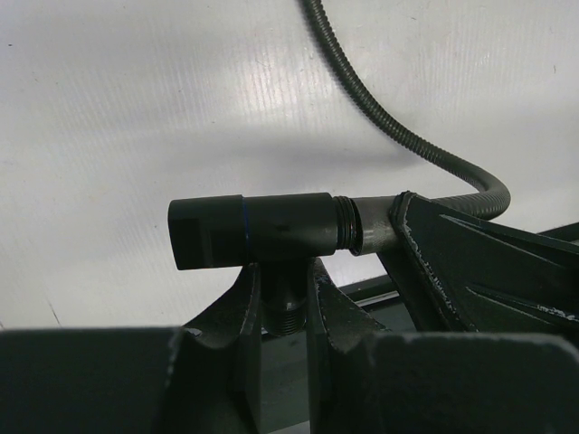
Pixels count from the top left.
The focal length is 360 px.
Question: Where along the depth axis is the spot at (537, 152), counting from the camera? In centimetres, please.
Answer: 34.1 cm

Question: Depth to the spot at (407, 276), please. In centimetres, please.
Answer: 12.2 cm

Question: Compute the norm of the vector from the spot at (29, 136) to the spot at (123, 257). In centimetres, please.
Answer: 10.9 cm

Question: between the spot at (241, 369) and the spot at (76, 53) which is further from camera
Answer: The spot at (76, 53)

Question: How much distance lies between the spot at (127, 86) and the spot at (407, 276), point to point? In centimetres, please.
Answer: 22.6 cm

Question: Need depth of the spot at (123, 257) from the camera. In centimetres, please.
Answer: 29.0 cm

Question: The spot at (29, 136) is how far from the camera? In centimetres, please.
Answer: 24.2 cm

